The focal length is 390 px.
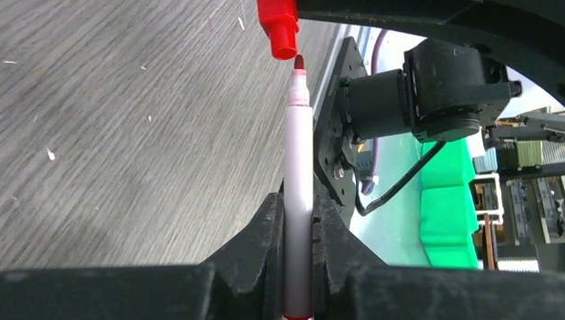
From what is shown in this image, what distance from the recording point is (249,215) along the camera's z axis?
24.2 centimetres

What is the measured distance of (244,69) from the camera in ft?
0.848

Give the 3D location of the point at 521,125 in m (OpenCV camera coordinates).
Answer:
(0.761, -0.108, 1.201)

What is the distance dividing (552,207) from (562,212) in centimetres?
10.3

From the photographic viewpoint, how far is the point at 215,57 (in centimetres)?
23.3

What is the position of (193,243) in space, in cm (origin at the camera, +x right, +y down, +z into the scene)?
(-4.4, 4.1, 19.8)

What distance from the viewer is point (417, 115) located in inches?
13.32

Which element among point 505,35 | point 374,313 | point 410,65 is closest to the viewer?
point 374,313

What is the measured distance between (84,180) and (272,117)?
15.3 cm

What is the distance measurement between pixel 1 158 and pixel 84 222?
35mm

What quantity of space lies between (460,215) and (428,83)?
1.234 feet

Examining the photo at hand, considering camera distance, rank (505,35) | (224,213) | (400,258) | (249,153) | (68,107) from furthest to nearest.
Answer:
(400,258), (249,153), (224,213), (68,107), (505,35)

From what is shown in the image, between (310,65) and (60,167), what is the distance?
9.83 inches

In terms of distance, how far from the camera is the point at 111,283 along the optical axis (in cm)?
3.4

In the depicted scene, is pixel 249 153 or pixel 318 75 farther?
pixel 318 75

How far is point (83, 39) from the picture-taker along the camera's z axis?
0.522 feet

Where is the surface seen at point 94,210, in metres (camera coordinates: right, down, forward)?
(-0.072, 0.019, 0.153)

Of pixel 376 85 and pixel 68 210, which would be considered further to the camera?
pixel 376 85

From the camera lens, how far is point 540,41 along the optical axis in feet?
0.400

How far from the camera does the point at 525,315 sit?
0.101ft

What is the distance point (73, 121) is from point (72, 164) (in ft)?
0.053

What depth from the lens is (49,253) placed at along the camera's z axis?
0.137 m
